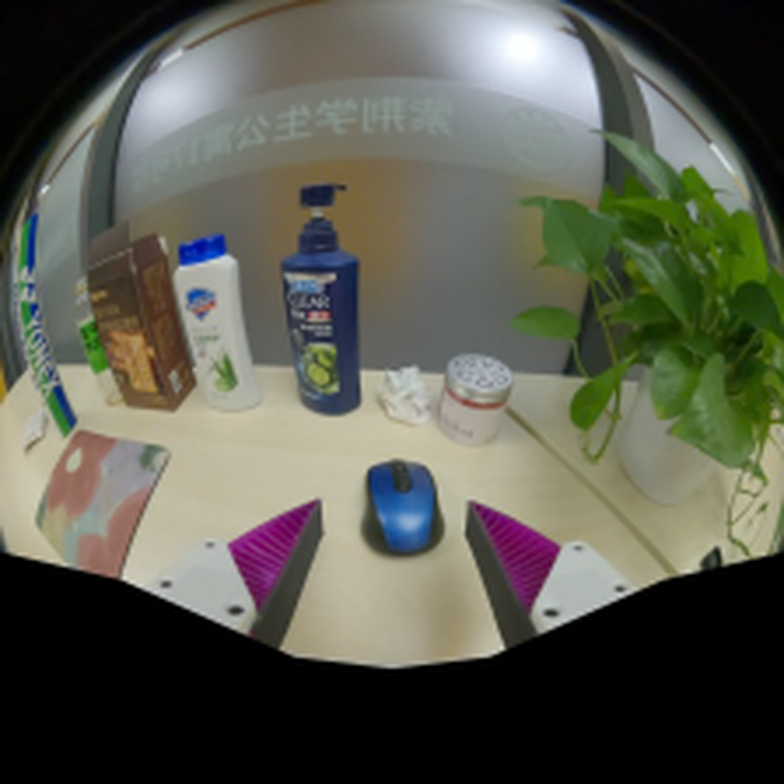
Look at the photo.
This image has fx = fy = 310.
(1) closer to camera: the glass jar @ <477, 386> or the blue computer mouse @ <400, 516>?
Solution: The blue computer mouse
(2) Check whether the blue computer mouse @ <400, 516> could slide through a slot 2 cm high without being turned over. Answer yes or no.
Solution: No
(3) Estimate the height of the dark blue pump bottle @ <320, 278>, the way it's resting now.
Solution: 22.7 cm
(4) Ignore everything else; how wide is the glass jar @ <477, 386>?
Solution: 6.1 cm
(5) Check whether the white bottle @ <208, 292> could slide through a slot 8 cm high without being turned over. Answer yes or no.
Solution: No
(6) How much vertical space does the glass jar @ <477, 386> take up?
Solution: 7.1 cm
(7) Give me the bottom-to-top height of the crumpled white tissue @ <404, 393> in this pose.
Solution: 3.7 cm
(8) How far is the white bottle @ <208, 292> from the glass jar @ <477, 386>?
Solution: 27.6 cm
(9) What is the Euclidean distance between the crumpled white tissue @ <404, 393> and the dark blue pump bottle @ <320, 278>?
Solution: 14.9 cm
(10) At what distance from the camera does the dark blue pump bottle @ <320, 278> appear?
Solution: 24.7 cm
